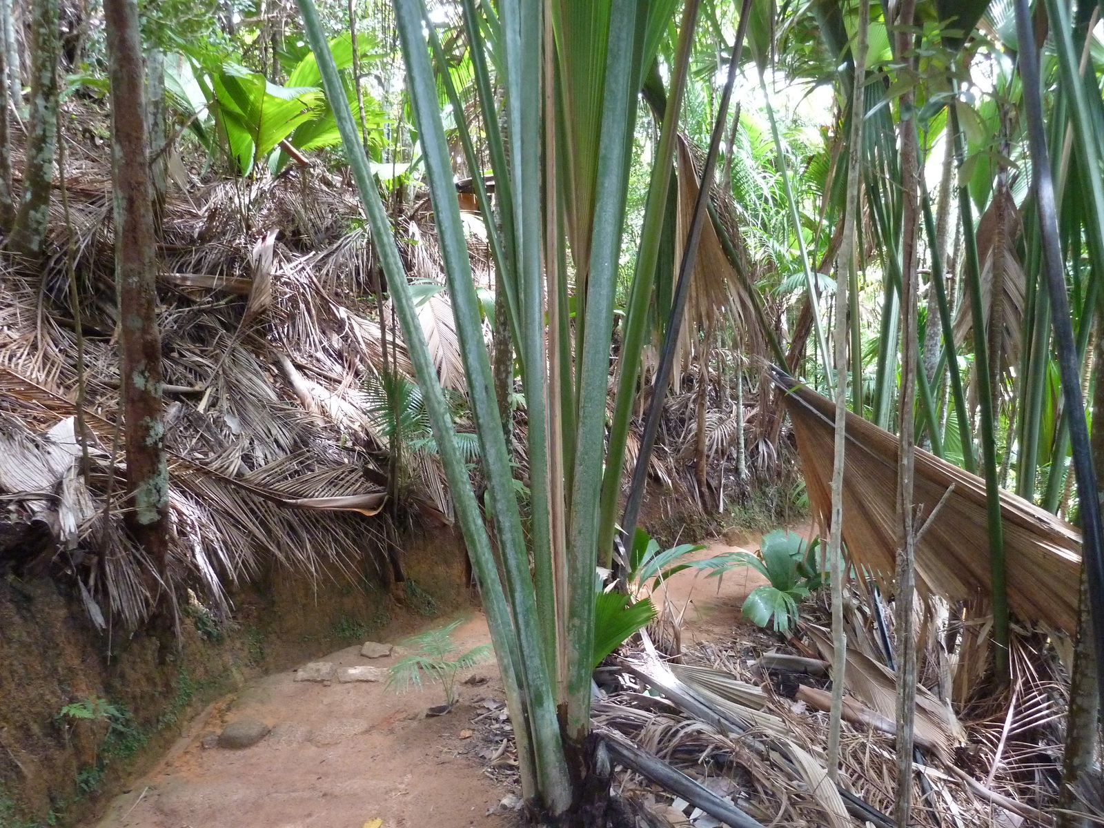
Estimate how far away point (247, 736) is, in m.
2.592
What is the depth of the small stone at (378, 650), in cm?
338.9
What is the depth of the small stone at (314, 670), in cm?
311.3
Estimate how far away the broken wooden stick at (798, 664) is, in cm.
329.1
